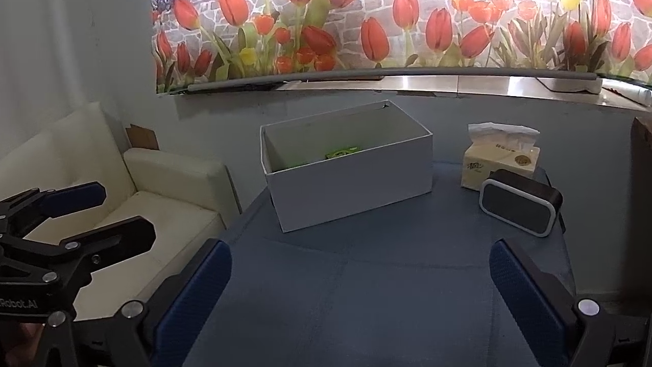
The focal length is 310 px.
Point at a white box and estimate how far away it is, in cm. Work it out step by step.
Location: (389, 169)
Endpoints: (266, 180), (432, 146)
Apparent size = √((432 − 266)² + (180 − 146)²) = 169 px
True size ≈ 27.9 cm
Depth = focal length × true size ÷ apparent size = 310 × 27.9 ÷ 169 = 51.2 cm
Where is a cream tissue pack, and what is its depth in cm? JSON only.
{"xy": [497, 146], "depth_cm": 52.8}
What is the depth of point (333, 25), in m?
0.669
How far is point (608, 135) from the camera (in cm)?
57.8
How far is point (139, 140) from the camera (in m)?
1.189
